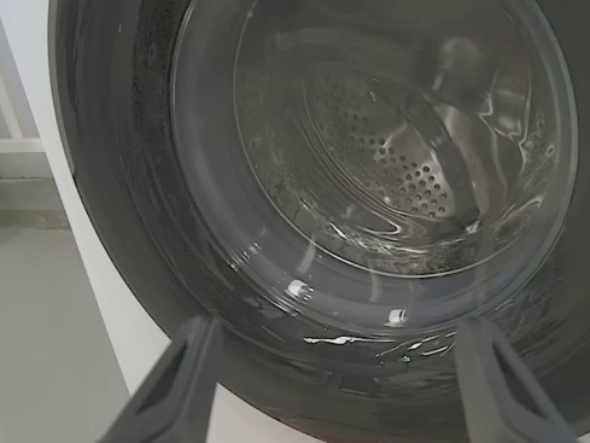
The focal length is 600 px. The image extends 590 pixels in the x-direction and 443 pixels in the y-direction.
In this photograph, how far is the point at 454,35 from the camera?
368mm

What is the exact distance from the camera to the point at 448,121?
0.400 meters

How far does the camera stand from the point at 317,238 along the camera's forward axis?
0.479 metres

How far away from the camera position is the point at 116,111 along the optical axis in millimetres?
454

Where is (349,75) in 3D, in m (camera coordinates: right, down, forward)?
(0.037, -0.103, 0.416)

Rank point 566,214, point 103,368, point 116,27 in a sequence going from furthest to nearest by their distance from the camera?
1. point 103,368
2. point 116,27
3. point 566,214

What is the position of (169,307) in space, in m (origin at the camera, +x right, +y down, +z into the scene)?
(-0.108, 0.073, 0.503)

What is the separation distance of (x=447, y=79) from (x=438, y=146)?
49 millimetres

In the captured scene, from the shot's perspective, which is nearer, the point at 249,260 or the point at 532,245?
the point at 532,245

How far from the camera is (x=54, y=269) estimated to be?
1403 millimetres

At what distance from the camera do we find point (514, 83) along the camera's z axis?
362mm

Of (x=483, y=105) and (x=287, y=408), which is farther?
(x=287, y=408)

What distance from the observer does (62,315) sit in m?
1.197

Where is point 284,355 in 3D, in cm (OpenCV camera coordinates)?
(-1.0, 10.6, 46.6)

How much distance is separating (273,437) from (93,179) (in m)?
0.291

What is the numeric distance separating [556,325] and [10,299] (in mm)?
1228

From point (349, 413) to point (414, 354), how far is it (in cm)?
7.2

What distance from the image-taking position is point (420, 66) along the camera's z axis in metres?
0.391

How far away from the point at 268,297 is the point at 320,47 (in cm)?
19.8

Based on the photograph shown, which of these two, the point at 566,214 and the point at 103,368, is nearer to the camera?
the point at 566,214

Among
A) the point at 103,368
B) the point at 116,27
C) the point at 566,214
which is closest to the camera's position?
the point at 566,214

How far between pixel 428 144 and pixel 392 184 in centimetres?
4.3

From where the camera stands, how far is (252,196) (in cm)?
48.0
